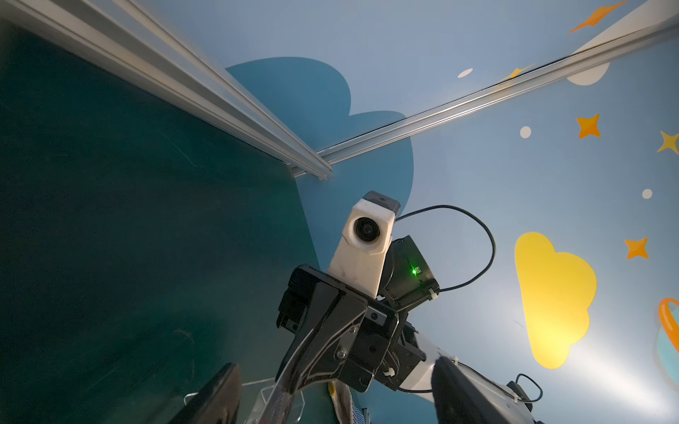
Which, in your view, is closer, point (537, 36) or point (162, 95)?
point (162, 95)

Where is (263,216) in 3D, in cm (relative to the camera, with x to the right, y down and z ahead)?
(-12.0, -3.1, 39.8)

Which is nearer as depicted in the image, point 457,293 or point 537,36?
point 537,36

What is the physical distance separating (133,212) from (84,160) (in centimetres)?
4.2

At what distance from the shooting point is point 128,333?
0.16m

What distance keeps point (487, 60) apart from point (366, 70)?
0.25m

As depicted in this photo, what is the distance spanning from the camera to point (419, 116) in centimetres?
59.5

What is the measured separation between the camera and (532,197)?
1.979 ft

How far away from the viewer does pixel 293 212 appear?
1.796ft

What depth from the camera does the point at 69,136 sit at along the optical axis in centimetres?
15.8

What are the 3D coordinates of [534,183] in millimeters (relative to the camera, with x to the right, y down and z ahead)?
(505, -125, 598)

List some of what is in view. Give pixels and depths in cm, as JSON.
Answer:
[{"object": "card", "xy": [342, 403], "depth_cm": 49.2}]

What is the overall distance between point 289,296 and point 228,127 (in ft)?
0.53

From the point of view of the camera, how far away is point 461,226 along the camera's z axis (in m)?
0.64

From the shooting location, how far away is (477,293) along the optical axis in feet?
2.15

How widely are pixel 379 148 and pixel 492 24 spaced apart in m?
0.35

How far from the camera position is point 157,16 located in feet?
0.43

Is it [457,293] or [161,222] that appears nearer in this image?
[161,222]
